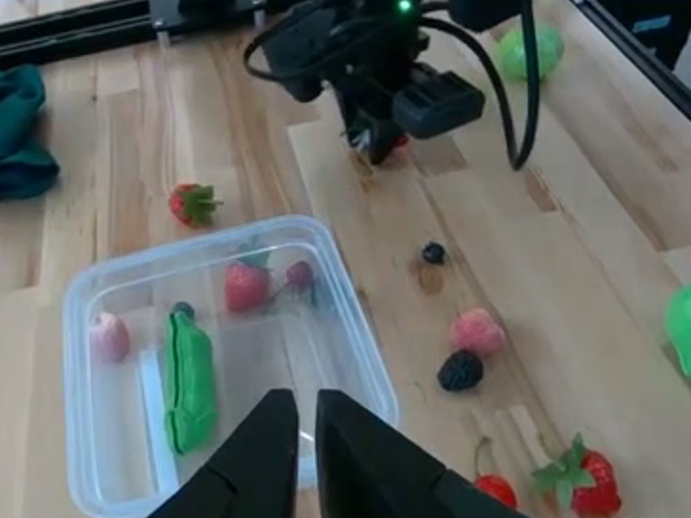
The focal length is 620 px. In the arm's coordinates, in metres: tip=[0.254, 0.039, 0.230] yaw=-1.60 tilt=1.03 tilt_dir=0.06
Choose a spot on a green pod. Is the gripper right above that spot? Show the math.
Green pod: pixel (188, 378)
Going straight down, the gripper lands: below the picture
Gap right in the picture ~ -0.091 m
Gap up in the picture ~ 0.160 m
Picture right, in the arm's axes = (cos(yaw), sin(yaw)) = (cos(-1.60), sin(-1.60)) = (-0.029, -1.000)
Picture up, in the arm's axes = (-sin(yaw), cos(yaw)) = (1.000, -0.029)
Move = gap right * picture right + gap up * picture up = -0.091 * (-0.029, -1.000) + 0.160 * (1.000, -0.029) = (0.163, 0.086) m
New position = tip + move = (0.254, 0.039) + (0.163, 0.086) = (0.417, 0.125) m
Distance to move = sqrt(0.163**2 + 0.086**2) = 0.184 m
Lined up (within 0.02 m)? 0.184 >= 0.02, so no
